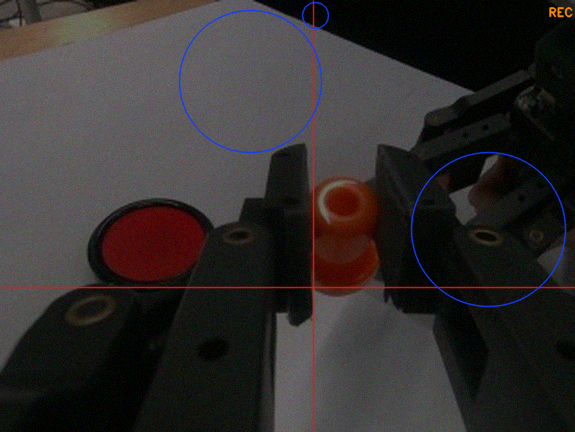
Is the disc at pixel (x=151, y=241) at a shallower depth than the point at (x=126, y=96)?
yes

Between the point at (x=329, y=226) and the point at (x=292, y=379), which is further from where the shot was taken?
the point at (x=292, y=379)

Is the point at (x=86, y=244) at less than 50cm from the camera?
yes

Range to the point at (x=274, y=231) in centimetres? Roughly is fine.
8cm

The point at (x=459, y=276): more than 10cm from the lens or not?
no

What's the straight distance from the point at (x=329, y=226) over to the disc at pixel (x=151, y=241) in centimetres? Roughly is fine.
15cm

